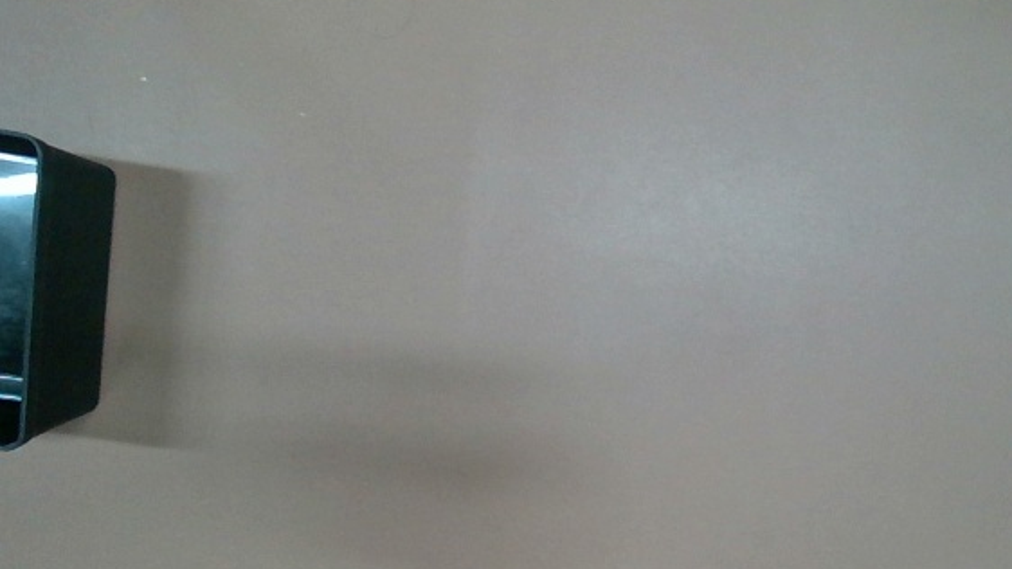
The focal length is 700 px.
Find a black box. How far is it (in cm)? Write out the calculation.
Position in the image: (58, 195)
Endpoints: (57, 150), (57, 424)
Apparent span = 424 − 150 = 274 px
Physical span ≈ 22.0 cm
Distance from the camera = focal length × physical span / apparent span = 700 × 22.0 / 274 = 56.2 cm
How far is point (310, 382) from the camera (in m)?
0.64
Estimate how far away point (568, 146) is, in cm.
61.5
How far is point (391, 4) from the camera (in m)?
0.60
